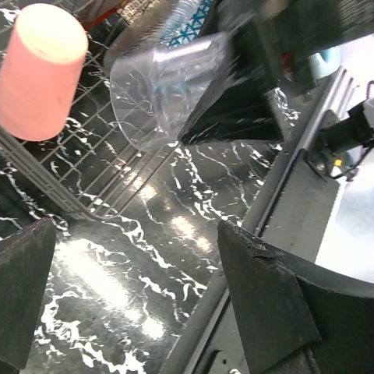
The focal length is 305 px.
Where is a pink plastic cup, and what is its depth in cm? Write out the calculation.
Position in the image: (40, 74)
Edge pixels: (3, 62), (77, 84)
Apparent size = √((77 - 3)² + (84 - 62)²) = 77 px
Real size ≈ 7.0 cm
Depth = focal length × real size / apparent size = 305 × 7.0 / 77 = 27.7 cm
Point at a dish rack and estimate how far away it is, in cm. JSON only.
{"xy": [86, 156], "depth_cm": 40.5}
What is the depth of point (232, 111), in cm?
20.5
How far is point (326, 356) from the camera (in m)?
0.068
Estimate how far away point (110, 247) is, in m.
0.383
